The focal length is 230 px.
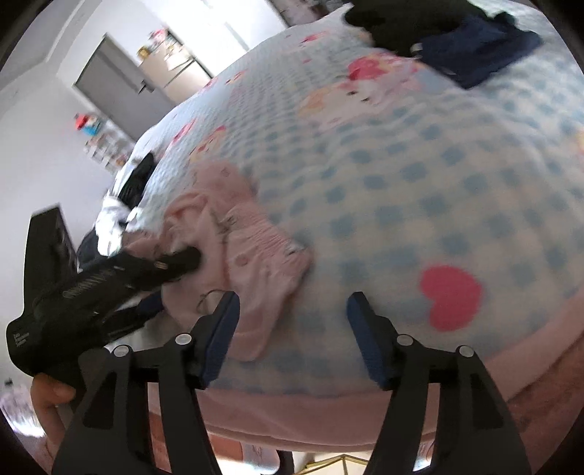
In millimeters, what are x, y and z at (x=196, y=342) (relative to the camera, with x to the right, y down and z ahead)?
(-36, 39, 74)

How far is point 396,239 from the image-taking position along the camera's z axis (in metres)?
0.118

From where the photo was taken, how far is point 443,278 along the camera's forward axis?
0.308ft

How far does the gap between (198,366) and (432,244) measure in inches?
4.83

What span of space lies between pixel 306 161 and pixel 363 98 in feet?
0.376

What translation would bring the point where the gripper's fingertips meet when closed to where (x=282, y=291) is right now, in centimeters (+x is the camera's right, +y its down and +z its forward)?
(-0.7, -0.4, 0.8)

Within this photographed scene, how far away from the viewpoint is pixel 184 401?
0.046 metres

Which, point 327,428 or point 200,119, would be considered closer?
point 327,428

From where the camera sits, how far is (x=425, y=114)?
0.487 feet

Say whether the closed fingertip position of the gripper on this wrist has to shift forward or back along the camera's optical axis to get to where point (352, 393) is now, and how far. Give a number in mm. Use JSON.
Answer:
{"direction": "back", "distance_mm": 35}

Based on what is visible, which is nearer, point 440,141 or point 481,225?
point 481,225

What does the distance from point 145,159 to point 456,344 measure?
2.632ft

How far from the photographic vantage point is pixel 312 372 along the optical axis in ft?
0.365

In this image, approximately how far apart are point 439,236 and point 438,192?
0.030 meters

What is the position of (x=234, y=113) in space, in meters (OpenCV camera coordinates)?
(-0.127, -0.281, 0.436)

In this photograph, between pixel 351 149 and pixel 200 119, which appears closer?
pixel 351 149

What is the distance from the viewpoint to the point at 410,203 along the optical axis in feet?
0.404

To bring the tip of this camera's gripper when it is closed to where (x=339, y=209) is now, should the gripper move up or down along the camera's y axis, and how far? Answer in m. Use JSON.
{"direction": "up", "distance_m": 0.057}

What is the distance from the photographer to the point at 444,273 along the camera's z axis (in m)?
0.095

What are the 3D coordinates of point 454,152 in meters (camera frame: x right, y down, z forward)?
(0.113, -0.060, 0.117)

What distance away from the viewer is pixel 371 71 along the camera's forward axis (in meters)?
0.243

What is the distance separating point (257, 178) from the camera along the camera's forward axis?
22.7cm

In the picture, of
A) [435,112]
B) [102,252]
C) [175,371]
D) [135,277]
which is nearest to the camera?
[175,371]

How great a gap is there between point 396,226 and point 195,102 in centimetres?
110.0

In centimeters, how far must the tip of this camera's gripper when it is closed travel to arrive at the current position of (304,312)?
1.0

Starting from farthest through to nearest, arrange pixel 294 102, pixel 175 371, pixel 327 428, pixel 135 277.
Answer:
pixel 294 102 → pixel 135 277 → pixel 327 428 → pixel 175 371

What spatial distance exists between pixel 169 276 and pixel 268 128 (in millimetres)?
241
